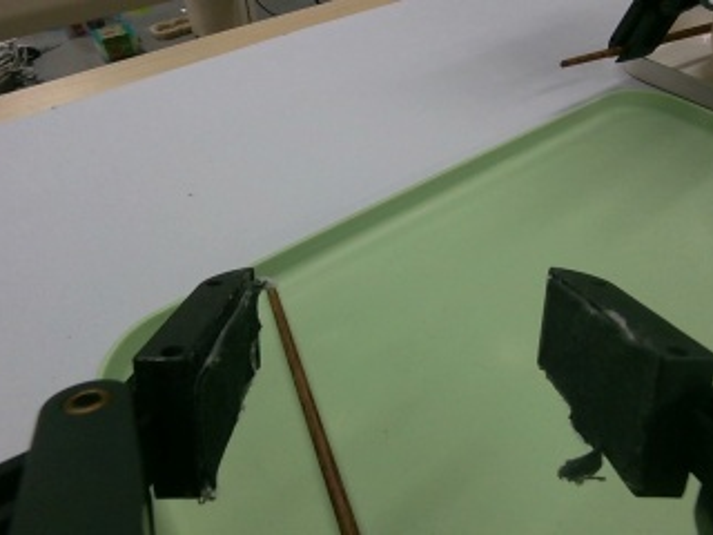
Point to a stick.
(304, 391)

How far away does the surface at (696, 132) sit from the point where this was shot, in centimetres?
27.7 cm

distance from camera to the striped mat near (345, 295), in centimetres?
I don't see a striped mat.

